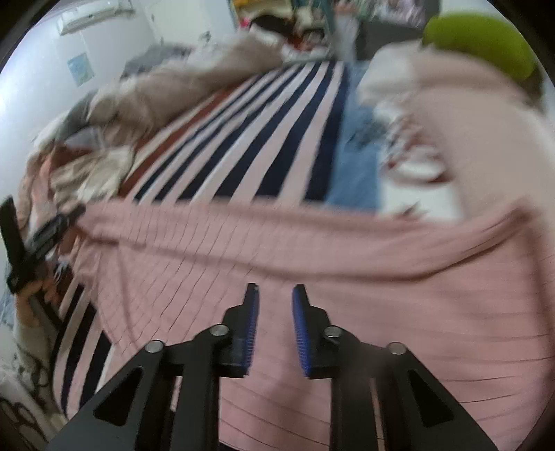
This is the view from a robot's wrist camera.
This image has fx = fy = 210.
Input: How much more distant than the point at (170, 376) is the point at (247, 186)?
1: 49.8 centimeters 2: 102.8 centimeters 3: 24.1 centimeters
Output: 3: 24.1 centimeters
Input: farther from camera: the point at (226, 111) or the point at (297, 376)?
1: the point at (297, 376) 2: the point at (226, 111)
Output: 2: the point at (226, 111)
Input: If you measured straight from the point at (297, 376) to the point at (429, 312) with a ruler, what would you get?
1: 1.1 centimeters 2: 2.5 centimeters 3: 11.7 centimeters 4: 5.4 centimeters
Output: 3: 11.7 centimeters
